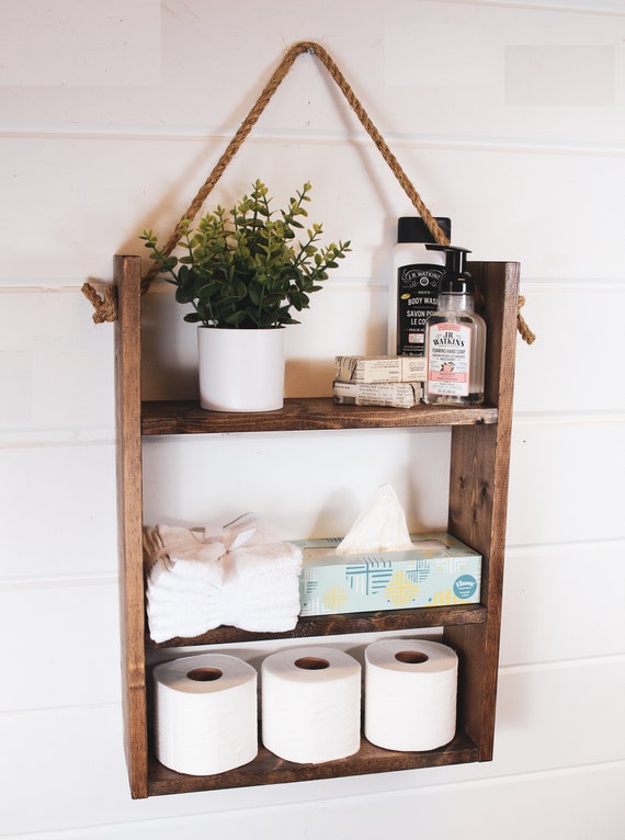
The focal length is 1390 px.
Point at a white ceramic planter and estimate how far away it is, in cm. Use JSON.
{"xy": [241, 369], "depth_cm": 143.9}
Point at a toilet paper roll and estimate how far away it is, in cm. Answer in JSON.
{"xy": [205, 713], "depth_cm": 149.1}
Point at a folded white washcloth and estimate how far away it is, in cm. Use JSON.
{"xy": [223, 580], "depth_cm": 145.8}
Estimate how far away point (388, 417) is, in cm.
146.7
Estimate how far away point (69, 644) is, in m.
1.58
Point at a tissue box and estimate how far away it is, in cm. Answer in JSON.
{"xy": [387, 577], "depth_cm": 152.0}
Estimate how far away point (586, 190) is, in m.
1.65
